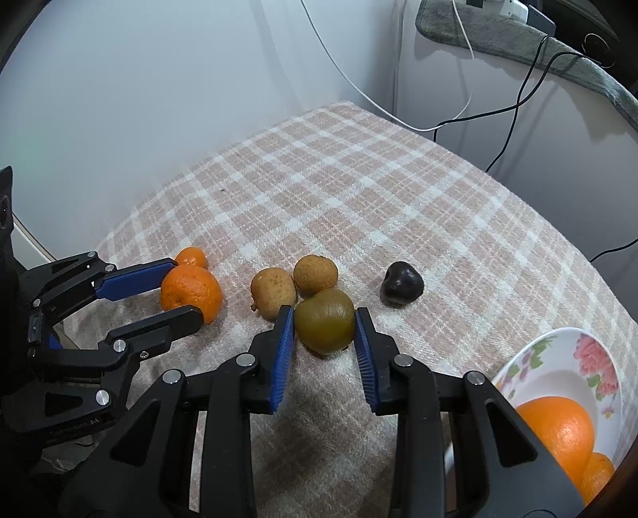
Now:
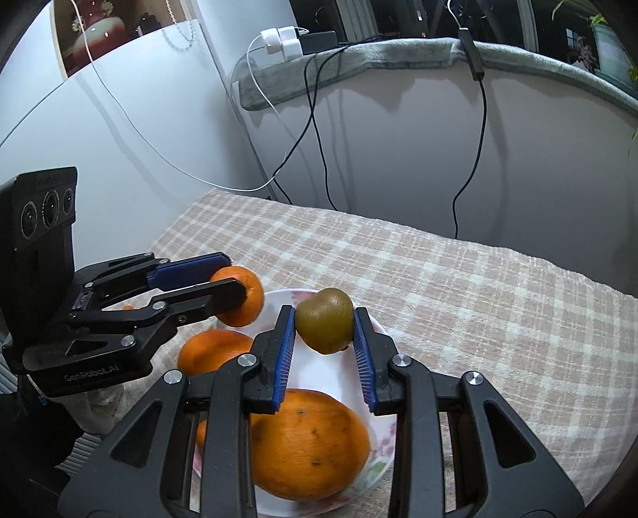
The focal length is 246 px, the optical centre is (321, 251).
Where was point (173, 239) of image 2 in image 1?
[289, 146]
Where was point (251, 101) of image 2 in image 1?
[434, 28]
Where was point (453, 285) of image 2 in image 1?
[621, 346]
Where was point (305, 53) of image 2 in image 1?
[529, 23]
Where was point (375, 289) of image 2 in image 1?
[592, 334]
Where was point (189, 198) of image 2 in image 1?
[311, 99]
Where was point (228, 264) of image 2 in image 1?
moved
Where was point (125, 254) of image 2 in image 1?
[189, 146]
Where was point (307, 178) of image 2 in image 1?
[456, 141]
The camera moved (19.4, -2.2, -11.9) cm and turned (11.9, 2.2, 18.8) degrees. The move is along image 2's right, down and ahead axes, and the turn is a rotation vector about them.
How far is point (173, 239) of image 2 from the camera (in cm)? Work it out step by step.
Match in image 1: (289, 146)
Lens distortion: too large to triangulate
Depth ≈ 38.4 cm
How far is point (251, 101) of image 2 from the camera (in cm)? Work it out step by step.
Match in image 1: (434, 28)
Lens distortion: too large to triangulate
Depth ≈ 41.7 cm
